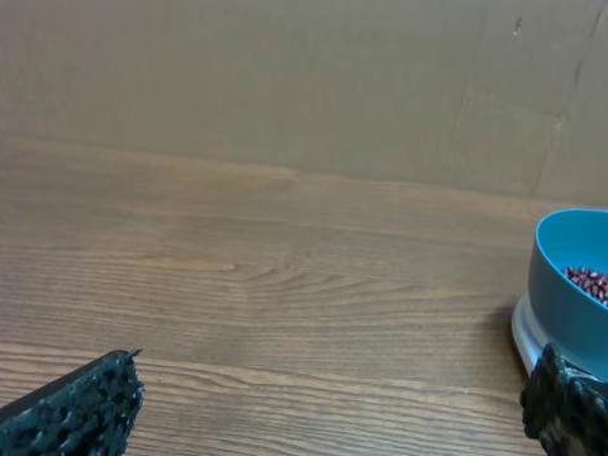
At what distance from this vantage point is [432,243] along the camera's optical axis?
46.2cm

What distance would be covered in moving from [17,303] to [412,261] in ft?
1.152

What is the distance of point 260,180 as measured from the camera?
1.867 ft

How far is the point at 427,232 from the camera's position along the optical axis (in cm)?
48.4

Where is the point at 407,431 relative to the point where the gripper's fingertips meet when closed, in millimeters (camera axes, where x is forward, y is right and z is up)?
(167, 60, -99)

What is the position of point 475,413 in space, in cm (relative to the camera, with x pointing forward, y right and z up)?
(27.6, 12.0, -13.0)

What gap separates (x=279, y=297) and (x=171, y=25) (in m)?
0.397

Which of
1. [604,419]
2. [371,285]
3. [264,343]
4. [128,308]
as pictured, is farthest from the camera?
[371,285]

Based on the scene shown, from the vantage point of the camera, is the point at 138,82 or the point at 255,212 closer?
the point at 255,212

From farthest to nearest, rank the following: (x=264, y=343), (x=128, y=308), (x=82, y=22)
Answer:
(x=82, y=22) → (x=128, y=308) → (x=264, y=343)

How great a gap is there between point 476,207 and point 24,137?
65.7cm

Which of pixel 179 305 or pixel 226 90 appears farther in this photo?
pixel 226 90

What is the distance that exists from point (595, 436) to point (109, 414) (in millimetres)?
95

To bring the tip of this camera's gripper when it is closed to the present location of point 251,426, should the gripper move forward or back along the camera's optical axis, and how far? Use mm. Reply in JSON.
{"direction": "forward", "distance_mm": 166}

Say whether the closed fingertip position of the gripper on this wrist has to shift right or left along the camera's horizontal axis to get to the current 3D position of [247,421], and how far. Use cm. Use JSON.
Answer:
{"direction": "left", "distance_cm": 4.3}

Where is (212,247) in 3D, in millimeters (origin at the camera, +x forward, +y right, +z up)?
(423, -91, -20)

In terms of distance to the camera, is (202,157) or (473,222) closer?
(473,222)

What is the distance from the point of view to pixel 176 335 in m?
0.322

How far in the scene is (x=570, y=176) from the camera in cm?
58.2

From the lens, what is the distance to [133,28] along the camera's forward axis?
551 millimetres

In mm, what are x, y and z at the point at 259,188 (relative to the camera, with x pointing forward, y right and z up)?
(549, -58, 52)

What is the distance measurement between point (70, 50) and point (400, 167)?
1.573 ft

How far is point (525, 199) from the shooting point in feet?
1.931

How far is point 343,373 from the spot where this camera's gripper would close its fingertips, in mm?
218

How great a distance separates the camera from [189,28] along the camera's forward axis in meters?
0.544

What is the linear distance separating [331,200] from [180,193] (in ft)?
0.612

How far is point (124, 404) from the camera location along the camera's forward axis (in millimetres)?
93
